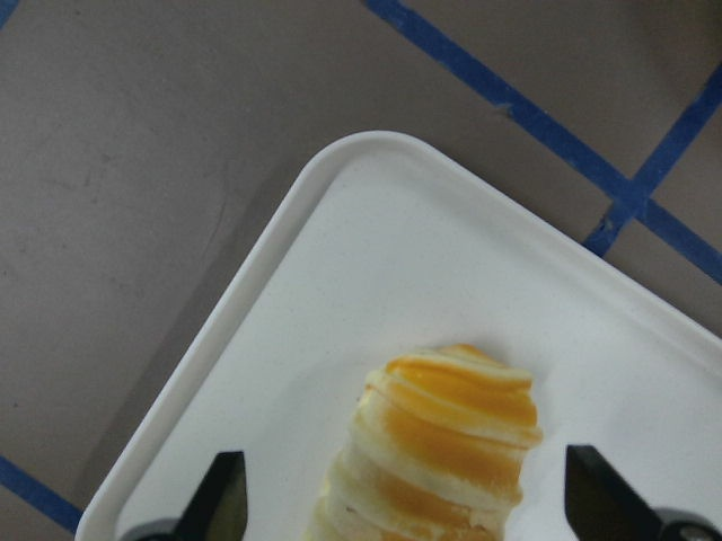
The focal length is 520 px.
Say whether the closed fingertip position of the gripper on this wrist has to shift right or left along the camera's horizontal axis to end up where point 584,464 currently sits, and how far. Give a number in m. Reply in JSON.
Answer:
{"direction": "right", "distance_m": 0.045}

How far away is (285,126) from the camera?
201 mm

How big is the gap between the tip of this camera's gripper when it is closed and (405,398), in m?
0.021

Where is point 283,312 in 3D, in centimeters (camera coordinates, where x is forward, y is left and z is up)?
(20.4, 3.3, -1.8)

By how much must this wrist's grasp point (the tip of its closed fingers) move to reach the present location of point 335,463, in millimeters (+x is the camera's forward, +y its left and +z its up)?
(28, 22, -11)

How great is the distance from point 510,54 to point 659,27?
0.192ft

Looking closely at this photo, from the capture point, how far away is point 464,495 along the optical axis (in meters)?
0.170

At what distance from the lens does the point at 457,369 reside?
17.4cm

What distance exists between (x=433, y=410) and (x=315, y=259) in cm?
7.3

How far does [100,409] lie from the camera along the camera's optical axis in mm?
208

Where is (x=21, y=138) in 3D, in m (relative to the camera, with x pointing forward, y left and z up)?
(0.200, 0.133, 0.050)

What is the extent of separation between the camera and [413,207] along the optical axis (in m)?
0.202

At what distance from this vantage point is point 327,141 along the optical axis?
0.660ft

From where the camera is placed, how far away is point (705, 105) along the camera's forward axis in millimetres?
202

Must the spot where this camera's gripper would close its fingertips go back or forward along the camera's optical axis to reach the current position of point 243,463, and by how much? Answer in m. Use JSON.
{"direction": "back", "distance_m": 0.018}

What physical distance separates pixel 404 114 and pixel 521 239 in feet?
0.218

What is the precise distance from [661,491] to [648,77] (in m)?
0.167

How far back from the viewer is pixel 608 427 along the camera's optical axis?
21.0cm

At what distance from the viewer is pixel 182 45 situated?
0.198m

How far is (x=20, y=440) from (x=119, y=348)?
0.056 m

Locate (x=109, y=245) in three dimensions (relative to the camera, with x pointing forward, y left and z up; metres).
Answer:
(0.203, 0.101, 0.009)
